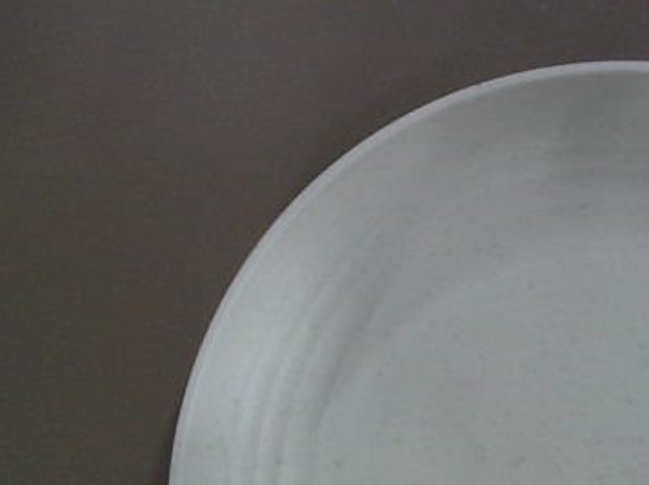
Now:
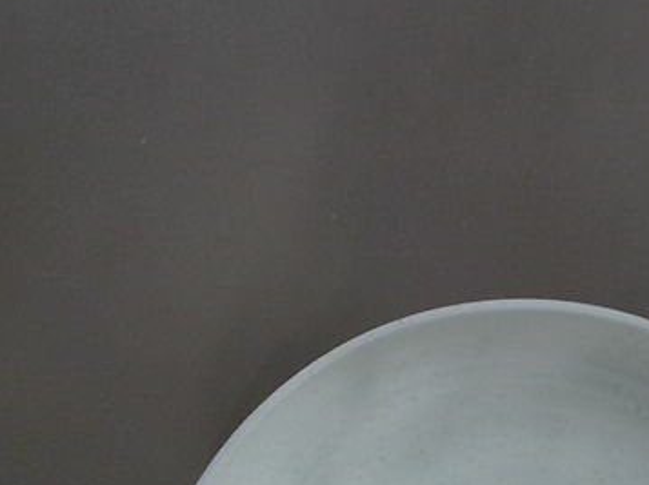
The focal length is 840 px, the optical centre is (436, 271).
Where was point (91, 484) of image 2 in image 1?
[122, 283]
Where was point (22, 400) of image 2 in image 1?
[45, 195]
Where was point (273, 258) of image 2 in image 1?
[326, 45]
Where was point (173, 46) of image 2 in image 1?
out of view
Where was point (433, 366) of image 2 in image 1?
[513, 144]
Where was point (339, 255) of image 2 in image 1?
[400, 40]
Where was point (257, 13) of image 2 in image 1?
out of view
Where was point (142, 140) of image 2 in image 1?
out of view
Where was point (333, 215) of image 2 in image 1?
out of view
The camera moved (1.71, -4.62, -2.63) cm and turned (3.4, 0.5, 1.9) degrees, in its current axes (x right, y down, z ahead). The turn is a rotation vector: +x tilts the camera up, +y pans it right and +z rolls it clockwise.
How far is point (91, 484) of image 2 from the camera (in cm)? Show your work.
In image 1: (122, 283)
Lens distortion: small
With the camera's turn undone = (122, 283) rotated by (-3.4, -0.5, -1.9) degrees = (114, 344)
Disparity in y = 344 - 484 = -140 px
Pixels from centre = 344 - 271 = 73 px
Depth = (focal length * move down - pixels from centre * move ahead) / disparity = (840 * (-4.62) - 73 * (-2.63)) / (-140) = (-3880.8 - (-191.99)) / (-140) = -3688.81 / (-140) = 26.3 cm
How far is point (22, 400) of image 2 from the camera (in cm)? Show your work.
In image 1: (45, 195)
Lens distortion: small
With the camera's turn undone = (45, 195) rotated by (-3.4, -0.5, -1.9) degrees = (36, 258)
Disparity in y = 258 - 400 = -142 px
Pixels from centre = 258 - 271 = -13 px
Depth = (focal length * move down - pixels from centre * move ahead) / disparity = (840 * (-4.62) - (-13) * (-2.63)) / (-142) = (-3880.8 - 34.19) / (-142) = -3914.99 / (-142) = 27.6 cm
